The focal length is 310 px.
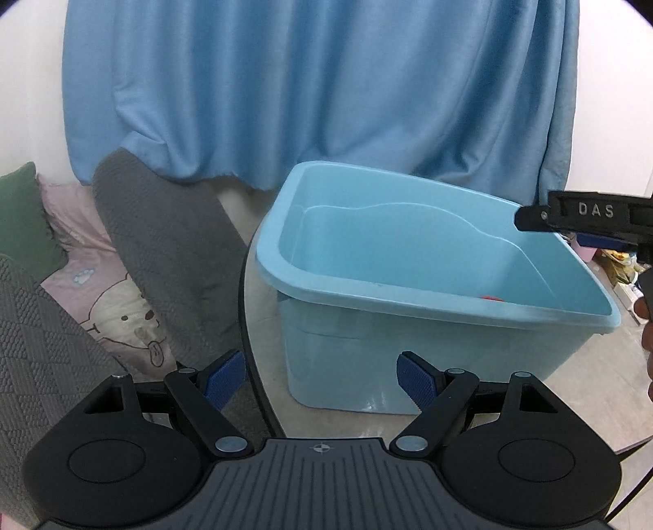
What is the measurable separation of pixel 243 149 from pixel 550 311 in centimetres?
81.2

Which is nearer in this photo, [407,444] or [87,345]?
[407,444]

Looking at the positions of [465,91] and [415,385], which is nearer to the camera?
[415,385]

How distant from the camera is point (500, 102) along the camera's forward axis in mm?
582

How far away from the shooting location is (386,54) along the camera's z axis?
571 millimetres

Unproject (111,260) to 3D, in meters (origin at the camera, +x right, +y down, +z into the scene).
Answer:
(-0.754, -0.085, 0.914)

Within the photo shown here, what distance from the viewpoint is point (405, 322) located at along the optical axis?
18.6 cm

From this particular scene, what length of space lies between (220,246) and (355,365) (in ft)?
2.351

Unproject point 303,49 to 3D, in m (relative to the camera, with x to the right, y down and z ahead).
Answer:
(-0.046, -0.597, 0.609)

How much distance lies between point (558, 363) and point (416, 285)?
223mm

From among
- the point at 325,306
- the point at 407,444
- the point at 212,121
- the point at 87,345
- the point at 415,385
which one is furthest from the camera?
the point at 212,121

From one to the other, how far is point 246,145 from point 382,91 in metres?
0.385

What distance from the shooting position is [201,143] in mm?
704

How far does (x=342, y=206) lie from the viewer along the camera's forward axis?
0.356m

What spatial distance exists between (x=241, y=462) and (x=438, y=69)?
0.795 meters

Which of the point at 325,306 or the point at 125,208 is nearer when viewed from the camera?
the point at 325,306

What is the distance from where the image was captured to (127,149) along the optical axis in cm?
54.1

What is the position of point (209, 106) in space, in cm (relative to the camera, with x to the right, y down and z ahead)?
(-29.5, -46.9, 67.0)

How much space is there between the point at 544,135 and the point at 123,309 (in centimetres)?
133.0

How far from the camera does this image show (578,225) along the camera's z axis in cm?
13.1

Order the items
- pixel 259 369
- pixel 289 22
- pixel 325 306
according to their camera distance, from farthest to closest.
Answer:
1. pixel 289 22
2. pixel 259 369
3. pixel 325 306

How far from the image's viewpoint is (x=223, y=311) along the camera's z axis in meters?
0.782

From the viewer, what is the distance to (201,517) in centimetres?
3.8
